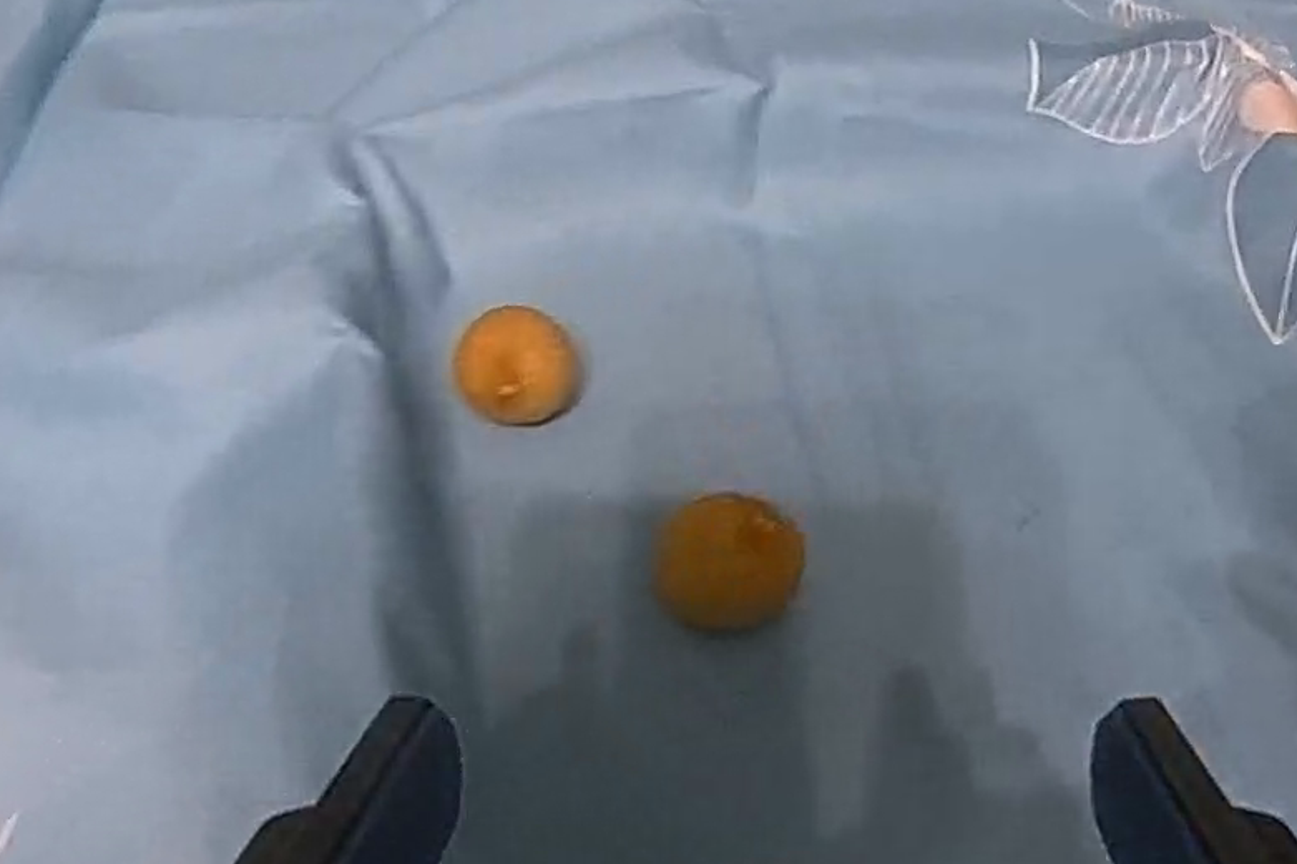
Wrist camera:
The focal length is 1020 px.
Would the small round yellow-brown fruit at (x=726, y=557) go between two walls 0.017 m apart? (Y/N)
N.
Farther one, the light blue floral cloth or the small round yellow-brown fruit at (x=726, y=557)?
The light blue floral cloth.
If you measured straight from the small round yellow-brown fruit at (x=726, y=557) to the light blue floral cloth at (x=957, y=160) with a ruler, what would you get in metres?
0.151 m.
